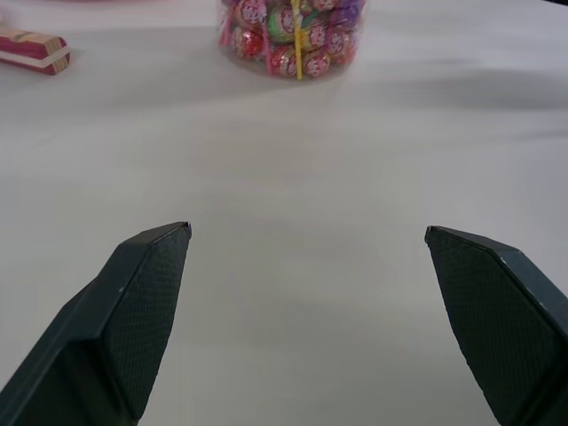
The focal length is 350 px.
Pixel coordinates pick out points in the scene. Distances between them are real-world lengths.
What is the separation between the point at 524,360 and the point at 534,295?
1.2cm

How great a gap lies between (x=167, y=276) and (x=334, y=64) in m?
0.277

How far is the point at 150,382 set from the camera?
71mm

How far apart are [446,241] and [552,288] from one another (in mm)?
30

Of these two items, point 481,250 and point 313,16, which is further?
point 313,16

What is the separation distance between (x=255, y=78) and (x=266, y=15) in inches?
2.00

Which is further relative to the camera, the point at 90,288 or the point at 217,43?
the point at 217,43

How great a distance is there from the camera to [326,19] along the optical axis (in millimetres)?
276

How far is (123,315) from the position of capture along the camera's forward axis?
62mm

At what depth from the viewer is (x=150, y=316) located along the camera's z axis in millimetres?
71

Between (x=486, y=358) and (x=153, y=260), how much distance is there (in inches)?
2.86

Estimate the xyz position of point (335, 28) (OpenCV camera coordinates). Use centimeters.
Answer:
(4.1, -14.8, 27.7)

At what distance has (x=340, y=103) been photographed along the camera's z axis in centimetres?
28.5

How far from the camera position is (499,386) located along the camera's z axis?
0.223 feet

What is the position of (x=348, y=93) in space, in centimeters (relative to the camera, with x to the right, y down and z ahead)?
(5.5, -10.3, 29.9)

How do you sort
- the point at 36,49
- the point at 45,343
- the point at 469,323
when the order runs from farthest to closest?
the point at 36,49
the point at 469,323
the point at 45,343

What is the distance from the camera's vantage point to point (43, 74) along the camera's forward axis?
274 mm

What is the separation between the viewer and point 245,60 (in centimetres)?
32.4

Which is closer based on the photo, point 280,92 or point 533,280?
point 533,280

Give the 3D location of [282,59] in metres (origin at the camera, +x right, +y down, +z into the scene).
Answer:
(-0.001, -0.133, 0.300)

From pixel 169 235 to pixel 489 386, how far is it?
3.06 inches

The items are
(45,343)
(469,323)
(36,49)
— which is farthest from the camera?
(36,49)

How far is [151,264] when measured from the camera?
0.073 metres
